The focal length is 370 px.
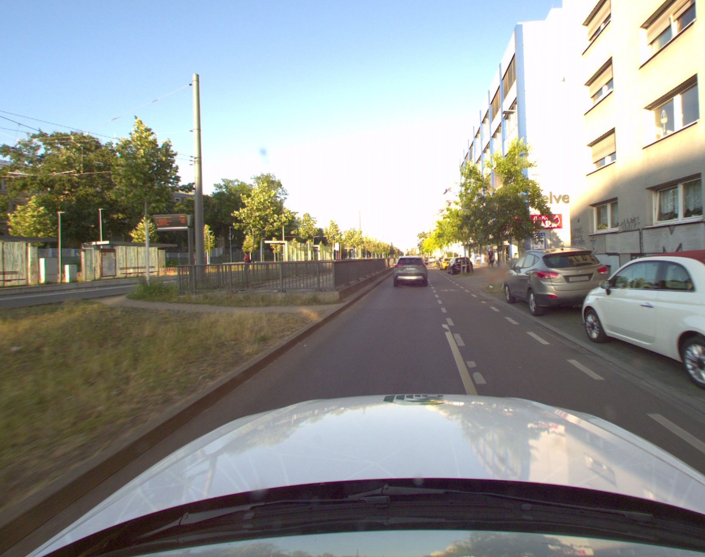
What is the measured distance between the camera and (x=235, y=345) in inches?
278

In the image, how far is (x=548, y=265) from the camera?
322 inches

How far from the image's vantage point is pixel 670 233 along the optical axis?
997 centimetres

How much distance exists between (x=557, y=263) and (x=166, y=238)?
74847mm

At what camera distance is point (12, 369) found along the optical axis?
6032 millimetres

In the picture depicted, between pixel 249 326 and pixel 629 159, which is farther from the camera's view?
pixel 629 159

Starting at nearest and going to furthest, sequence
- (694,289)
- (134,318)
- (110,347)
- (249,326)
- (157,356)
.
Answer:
(694,289) < (157,356) < (110,347) < (249,326) < (134,318)

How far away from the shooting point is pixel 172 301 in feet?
42.3

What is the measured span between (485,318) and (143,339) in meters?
7.37

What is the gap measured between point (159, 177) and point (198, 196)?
346 centimetres

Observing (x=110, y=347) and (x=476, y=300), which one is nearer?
(x=110, y=347)

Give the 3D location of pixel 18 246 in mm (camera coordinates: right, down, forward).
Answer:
(-19019, -1922, 24582)

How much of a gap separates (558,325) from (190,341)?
7451 millimetres

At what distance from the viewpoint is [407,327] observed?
8.25 meters

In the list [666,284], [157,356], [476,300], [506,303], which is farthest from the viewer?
[476,300]

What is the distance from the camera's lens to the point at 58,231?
2688 centimetres

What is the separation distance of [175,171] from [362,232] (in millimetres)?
50064

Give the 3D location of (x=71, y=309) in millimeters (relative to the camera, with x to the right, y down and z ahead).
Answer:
(-7403, 767, 11281)

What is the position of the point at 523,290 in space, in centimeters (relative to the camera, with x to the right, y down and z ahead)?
(470, 32, 945)

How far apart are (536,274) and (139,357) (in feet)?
26.5

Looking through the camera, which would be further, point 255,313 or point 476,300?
point 476,300

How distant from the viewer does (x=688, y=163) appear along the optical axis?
902 cm

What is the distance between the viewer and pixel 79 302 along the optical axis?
42.7 ft
